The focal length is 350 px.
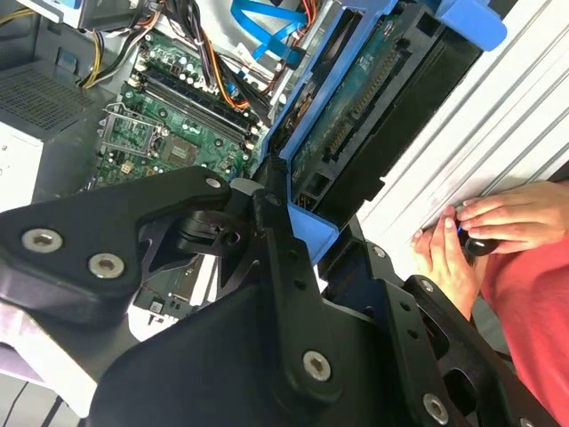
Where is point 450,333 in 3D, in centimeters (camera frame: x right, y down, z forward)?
(5.1, 3.7, 10.6)

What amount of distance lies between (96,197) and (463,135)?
18.65 inches

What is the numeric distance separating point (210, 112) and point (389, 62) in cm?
34.5

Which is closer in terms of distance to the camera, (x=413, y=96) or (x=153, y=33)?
(x=413, y=96)

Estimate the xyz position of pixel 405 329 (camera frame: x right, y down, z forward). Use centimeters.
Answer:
(3.1, 3.0, 8.8)

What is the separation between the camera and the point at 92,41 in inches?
15.62

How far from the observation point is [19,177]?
32.2 cm

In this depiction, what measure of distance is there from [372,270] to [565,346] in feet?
2.063

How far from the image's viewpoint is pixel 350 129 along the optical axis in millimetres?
118

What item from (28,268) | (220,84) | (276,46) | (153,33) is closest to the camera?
(28,268)

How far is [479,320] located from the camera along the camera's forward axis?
2.644ft

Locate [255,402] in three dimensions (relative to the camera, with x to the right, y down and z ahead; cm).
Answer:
(-0.5, 3.4, 6.3)

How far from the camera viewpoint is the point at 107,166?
47.2 cm

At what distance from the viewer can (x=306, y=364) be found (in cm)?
6.6

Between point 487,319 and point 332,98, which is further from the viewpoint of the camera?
point 487,319

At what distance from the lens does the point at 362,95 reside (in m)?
0.113

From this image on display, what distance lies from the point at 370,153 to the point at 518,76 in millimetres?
412

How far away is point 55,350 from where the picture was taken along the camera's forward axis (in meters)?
0.064

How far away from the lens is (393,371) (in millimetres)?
78

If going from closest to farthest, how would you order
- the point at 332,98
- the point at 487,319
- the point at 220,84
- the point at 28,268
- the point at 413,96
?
1. the point at 28,268
2. the point at 413,96
3. the point at 332,98
4. the point at 220,84
5. the point at 487,319

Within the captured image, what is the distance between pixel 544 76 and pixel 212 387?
51.1cm

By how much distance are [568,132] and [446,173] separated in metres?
0.153

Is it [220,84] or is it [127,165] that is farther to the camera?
[127,165]
